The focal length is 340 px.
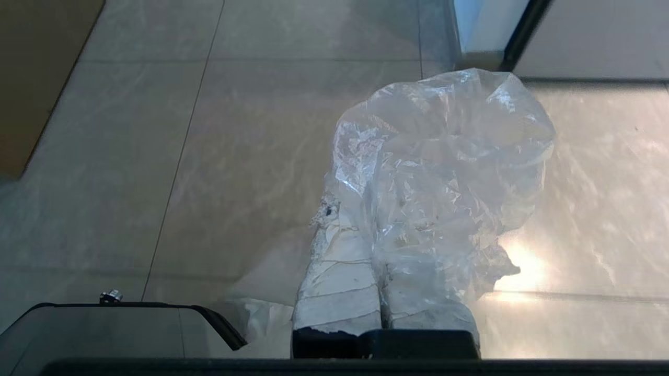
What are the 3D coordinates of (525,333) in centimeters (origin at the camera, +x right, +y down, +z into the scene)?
(37.0, 28.0, 64.4)

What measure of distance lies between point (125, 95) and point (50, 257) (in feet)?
1.52

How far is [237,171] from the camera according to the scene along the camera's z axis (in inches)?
32.53

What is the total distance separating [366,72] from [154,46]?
652 millimetres

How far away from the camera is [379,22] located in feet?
3.29

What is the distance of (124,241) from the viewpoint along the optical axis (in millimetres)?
769

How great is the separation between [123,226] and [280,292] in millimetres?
411

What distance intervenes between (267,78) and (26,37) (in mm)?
611

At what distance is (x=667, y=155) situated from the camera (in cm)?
77.6

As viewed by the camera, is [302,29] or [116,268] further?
[302,29]

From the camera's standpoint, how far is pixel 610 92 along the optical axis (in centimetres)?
85.4

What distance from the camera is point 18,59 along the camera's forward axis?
0.84 meters

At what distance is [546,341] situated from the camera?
0.64 metres

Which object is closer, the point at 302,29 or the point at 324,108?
the point at 324,108

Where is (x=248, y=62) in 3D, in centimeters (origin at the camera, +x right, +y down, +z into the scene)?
(-25.1, -36.9, 96.8)

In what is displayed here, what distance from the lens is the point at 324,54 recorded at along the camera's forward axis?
3.163ft

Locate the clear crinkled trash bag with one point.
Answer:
(444,156)

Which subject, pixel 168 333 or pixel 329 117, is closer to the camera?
pixel 168 333
